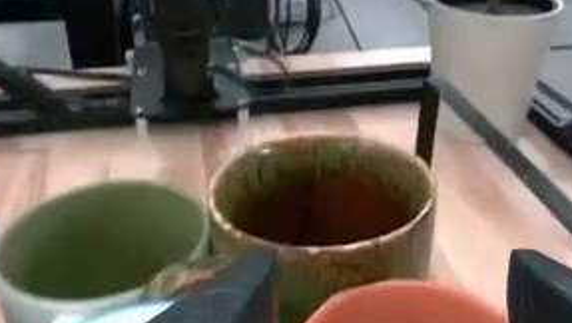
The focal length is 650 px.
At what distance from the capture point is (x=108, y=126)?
717mm

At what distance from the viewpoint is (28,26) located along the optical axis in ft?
3.60

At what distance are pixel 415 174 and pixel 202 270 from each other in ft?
0.37

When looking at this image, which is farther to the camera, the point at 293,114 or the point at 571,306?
the point at 293,114

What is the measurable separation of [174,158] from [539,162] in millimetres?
365

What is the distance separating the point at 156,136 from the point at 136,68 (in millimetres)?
127

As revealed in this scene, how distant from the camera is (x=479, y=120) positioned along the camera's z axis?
0.31m

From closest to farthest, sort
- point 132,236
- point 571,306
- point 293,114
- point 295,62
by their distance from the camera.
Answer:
point 571,306 → point 132,236 → point 293,114 → point 295,62

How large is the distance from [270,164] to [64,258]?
0.398 ft

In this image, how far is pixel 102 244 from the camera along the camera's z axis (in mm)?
357

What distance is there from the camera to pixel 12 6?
1034 mm

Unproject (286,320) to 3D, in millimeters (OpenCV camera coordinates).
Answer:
(1, 64, 263)

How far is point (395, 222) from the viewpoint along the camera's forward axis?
1.061 feet

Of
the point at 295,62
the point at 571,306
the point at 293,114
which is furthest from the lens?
the point at 295,62

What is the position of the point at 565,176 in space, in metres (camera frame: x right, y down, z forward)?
(0.271, 0.015, 0.605)

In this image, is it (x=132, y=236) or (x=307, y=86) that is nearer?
(x=132, y=236)

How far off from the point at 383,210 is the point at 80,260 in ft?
0.54

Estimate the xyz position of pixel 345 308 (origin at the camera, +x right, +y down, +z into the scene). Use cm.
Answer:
(2.4, 5.7, 24.8)

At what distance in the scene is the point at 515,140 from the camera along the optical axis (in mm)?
670

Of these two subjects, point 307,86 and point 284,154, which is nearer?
point 284,154

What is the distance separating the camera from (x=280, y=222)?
342 mm

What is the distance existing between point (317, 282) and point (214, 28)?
1.554 feet

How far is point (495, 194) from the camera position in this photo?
1.905 ft
